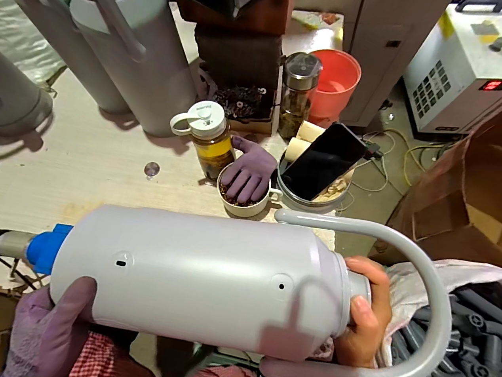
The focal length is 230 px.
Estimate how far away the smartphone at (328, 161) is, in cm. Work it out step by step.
Edges: (291, 192), (354, 134)
Actual size across the line of sight ≈ 17.3 cm
Apparent size = √((354 - 291)² + (192 - 134)²) = 86 px
Distance = focal length · actual size / apparent size = 230 · 17.3 / 86 = 46.3 cm
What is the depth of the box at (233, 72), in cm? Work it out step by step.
Edges: (237, 31), (237, 130)
Actual size across the line of sight ≈ 23.4 cm
Apparent size = 130 - 31 = 99 px
Distance = focal length · actual size / apparent size = 230 · 23.4 / 99 = 54.4 cm
